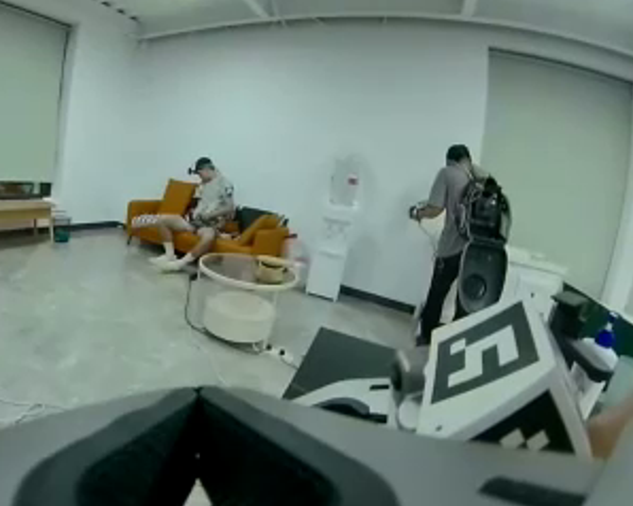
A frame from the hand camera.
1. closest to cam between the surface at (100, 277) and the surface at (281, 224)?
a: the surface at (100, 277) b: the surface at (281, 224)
a
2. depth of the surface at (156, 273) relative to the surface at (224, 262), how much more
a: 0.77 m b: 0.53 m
b
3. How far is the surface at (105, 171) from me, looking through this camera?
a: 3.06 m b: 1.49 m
a
